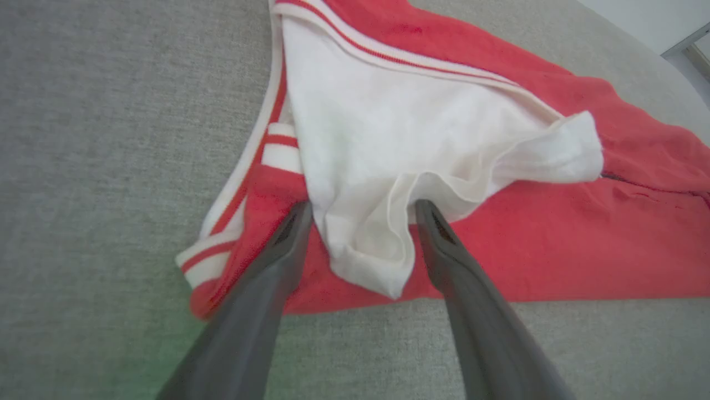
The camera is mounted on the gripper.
how far between the surface at <578, 196> and the surface at <379, 61>
(in centimetres) No need to be exact.
13 cm

What depth would a depth sensor at the camera report for the surface at <329, 364>, in centimetres? No need to be exact.
10 cm

What's the depth of the surface at <634, 341> in this frame, in centimetres? No need to be exact.
15 cm

